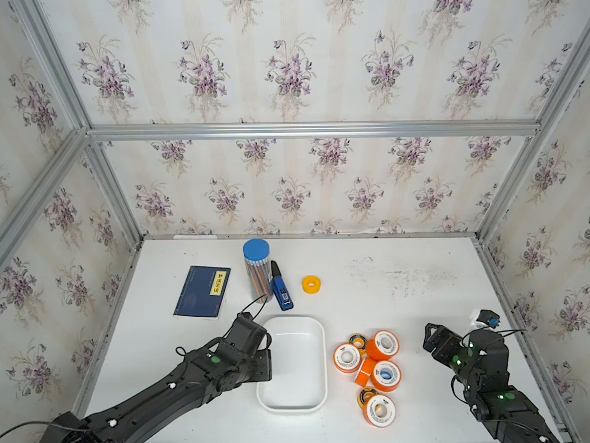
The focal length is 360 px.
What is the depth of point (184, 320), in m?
1.021
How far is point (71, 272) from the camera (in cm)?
93.3
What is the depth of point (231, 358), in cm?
65.2
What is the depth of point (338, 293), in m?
1.080
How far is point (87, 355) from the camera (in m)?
0.991
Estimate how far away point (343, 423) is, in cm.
84.4
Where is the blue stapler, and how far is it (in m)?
(283, 297), 1.030 m
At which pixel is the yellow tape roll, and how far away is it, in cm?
(311, 285), 110.0 cm
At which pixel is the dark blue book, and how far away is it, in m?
(205, 287), 1.087 m
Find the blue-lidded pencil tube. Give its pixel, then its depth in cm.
(257, 251), 93.6 cm
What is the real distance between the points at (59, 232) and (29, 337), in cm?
26.0
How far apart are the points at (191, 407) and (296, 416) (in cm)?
35.9
